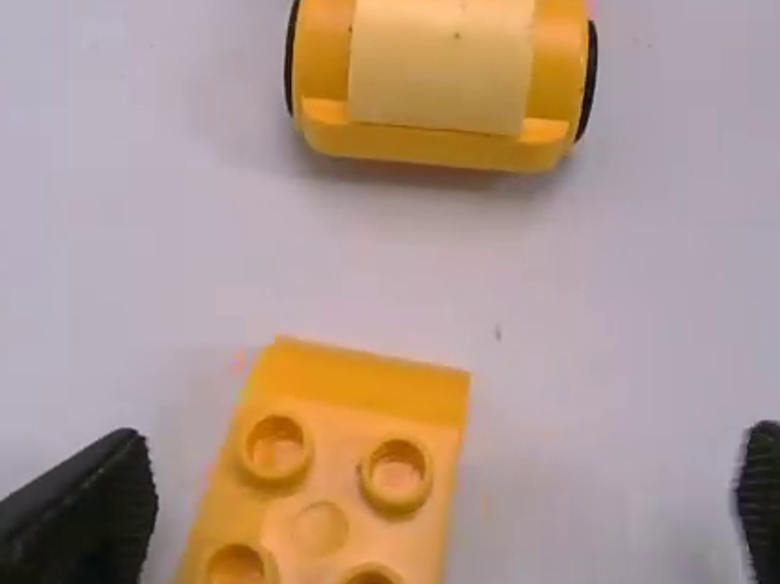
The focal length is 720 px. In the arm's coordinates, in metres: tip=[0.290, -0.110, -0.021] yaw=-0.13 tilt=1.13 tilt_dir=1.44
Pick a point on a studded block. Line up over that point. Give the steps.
Studded block: pixel (319, 509)
Going straight down, the gripper lands at: (441, 467)
Error right in the image ≈ -0.016 m
Error up in the image ≈ -0.005 m
Image right, in the arm's axes = (cos(yaw), sin(yaw)) = (cos(-0.13), sin(-0.13)) = (0.992, -0.130)
Image up, in the arm's axes = (-sin(yaw), cos(yaw)) = (0.130, 0.992)
Move = error right × image right + error up × image up = -0.016 × (0.992, -0.130) + (-0.005) × (0.130, 0.992) = (-0.017, -0.003) m
Target = tip + move = (0.290, -0.110) + (-0.017, -0.003) = (0.273, -0.113) m
Distance to move = √((-0.017)² + (-0.003)²) = 0.017 m
Lined up to begin with (within 0.02 m)? 0.017 < 0.02, so yes
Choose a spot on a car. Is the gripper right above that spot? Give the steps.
Car: pixel (445, 30)
Going straight down, the gripper lands at: (441, 467)
Error right in the image ≈ 0.001 m
Error up in the image ≈ 0.071 m
Image right, in the arm's axes = (cos(yaw), sin(yaw)) = (cos(-0.13), sin(-0.13)) = (0.992, -0.130)
Image up, in the arm's axes = (-sin(yaw), cos(yaw)) = (0.130, 0.992)
Move = error right × image right + error up × image up = 0.001 × (0.992, -0.130) + 0.071 × (0.130, 0.992) = (0.010, 0.070) m
Target = tip + move = (0.290, -0.110) + (0.010, 0.070) = (0.300, -0.040) m
Distance to move = √(0.010² + 0.070²) = 0.071 m
Lined up (within 0.02 m)? 0.071 ≥ 0.02, so no
